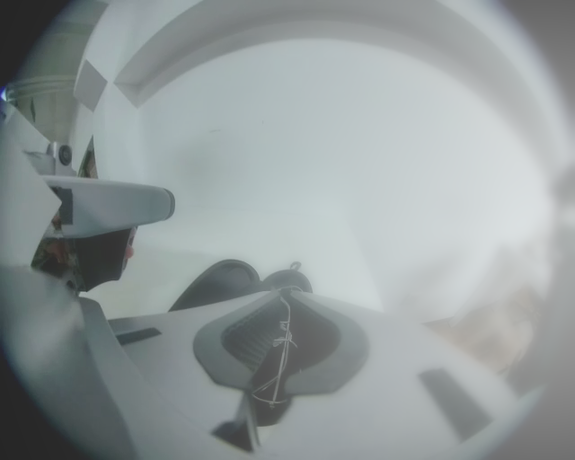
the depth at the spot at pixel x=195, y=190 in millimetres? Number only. 419
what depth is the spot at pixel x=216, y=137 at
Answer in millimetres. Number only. 324
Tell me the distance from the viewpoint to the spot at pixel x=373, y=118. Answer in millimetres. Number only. 235
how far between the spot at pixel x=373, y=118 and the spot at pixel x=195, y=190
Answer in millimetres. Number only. 577
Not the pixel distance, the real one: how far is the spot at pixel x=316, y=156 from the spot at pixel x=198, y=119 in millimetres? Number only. 375
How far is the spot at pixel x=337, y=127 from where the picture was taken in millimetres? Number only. 268
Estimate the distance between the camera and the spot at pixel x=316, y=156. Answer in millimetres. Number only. 312
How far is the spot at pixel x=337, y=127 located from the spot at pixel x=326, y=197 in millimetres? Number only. 178
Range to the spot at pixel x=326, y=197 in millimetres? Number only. 358
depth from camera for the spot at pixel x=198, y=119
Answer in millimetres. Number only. 298
